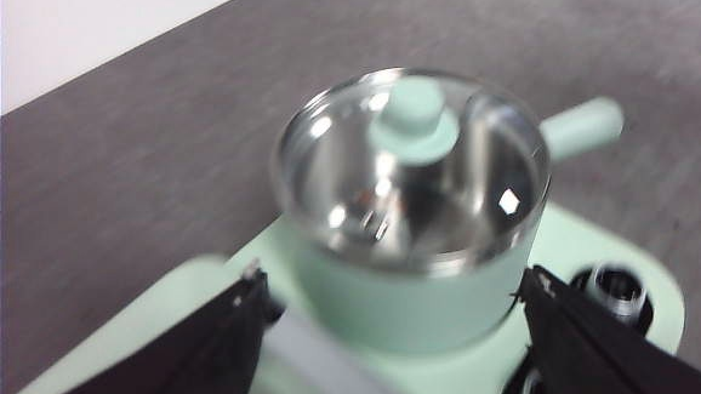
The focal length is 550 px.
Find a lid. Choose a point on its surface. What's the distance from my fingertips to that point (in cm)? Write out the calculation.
Where the fingertips would meet: pixel (401, 285), depth ≈ 12.3 cm
Lid: pixel (368, 194), depth ≈ 33.3 cm
Forward = object depth − fingertip depth = 33.3 − 12.3 = 21.0 cm
Right of the fingertips ≈ -1.9 cm
Down from the fingertips ≈ -0.5 cm
Total distance = √(forward² + right² + down²) = √(21.0² + (-1.9)² + (-0.5)²) = 21.1 cm
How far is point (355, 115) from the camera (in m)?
0.356
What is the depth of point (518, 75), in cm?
62.1
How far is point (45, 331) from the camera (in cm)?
39.6
